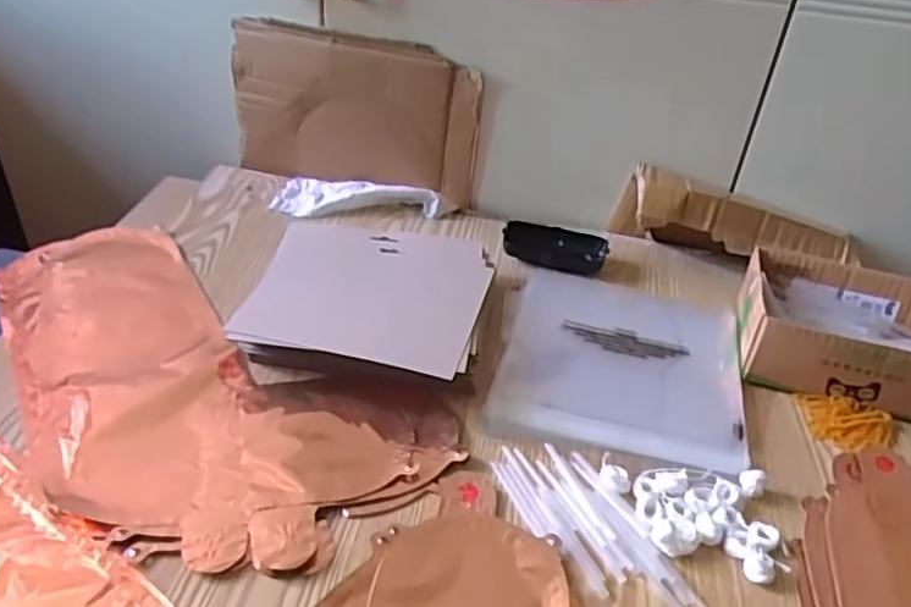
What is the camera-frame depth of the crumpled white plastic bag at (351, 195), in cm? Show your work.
Edge pixels: (270, 203), (455, 205)
Physical size across the view ≈ 21.1 cm
Apparent size = √((455 − 270)² + (205 − 203)²) = 185 px
Focal length ≈ 720 px
Distance from the camera = focal length × physical size / apparent size = 720 × 21.1 / 185 = 82.1 cm
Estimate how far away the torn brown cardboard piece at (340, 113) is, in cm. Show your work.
Edge pixels: (233, 89), (479, 133)
Physical size across the view ≈ 27.9 cm
Apparent size = √((479 − 233)² + (133 − 89)²) = 250 px
Distance from the camera = focal length × physical size / apparent size = 720 × 27.9 / 250 = 80.4 cm
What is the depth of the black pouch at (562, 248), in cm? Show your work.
Edge pixels: (502, 236), (605, 259)
Physical size across the view ≈ 11.2 cm
Apparent size = √((605 − 502)² + (259 − 236)²) = 106 px
Distance from the camera = focal length × physical size / apparent size = 720 × 11.2 / 106 = 76.1 cm
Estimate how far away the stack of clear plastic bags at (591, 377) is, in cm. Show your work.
Edge pixels: (483, 406), (748, 455)
Physical size across the view ≈ 24.0 cm
Apparent size = √((748 − 483)² + (455 − 406)²) = 269 px
Distance from the camera = focal length × physical size / apparent size = 720 × 24.0 / 269 = 64.2 cm
